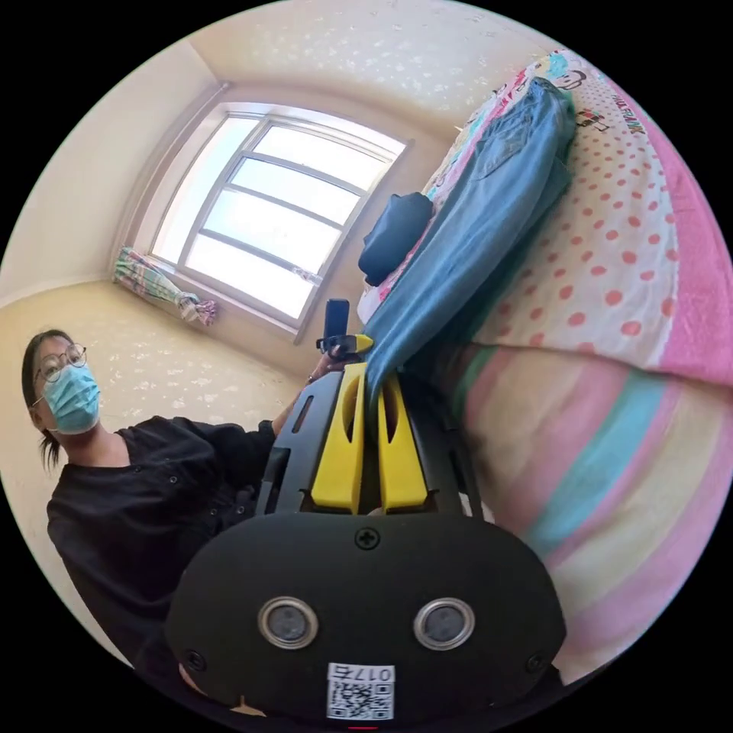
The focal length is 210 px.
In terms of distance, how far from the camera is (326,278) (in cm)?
151.3

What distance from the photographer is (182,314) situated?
1298 millimetres

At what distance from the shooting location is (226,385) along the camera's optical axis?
1.17 meters

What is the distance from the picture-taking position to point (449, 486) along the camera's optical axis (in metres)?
0.06

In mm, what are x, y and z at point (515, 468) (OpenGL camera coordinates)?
(74, -47, -85)

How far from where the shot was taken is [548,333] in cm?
8.7

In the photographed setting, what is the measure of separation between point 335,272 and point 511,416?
1.63 metres

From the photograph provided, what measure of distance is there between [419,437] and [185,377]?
4.629ft

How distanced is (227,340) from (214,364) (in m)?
0.42

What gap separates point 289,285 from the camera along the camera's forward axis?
5.388 feet

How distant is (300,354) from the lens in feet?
5.62

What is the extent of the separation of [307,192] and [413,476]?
2.12 m

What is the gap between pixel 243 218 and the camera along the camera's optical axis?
140.2 centimetres

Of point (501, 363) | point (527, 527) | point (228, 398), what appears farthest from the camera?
point (228, 398)

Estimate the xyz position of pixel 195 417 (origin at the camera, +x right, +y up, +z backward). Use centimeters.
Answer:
(-82.4, -20.8, -82.1)

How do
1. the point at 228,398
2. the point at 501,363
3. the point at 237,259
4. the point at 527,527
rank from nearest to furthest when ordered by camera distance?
the point at 527,527 → the point at 501,363 → the point at 228,398 → the point at 237,259

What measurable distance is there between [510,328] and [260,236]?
2.04 m

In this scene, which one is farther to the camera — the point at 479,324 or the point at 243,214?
the point at 243,214

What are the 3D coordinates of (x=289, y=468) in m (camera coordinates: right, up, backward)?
(-0.027, -0.032, -0.066)

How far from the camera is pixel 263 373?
1.53 m

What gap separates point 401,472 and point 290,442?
42 millimetres

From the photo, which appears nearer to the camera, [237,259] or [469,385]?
[469,385]
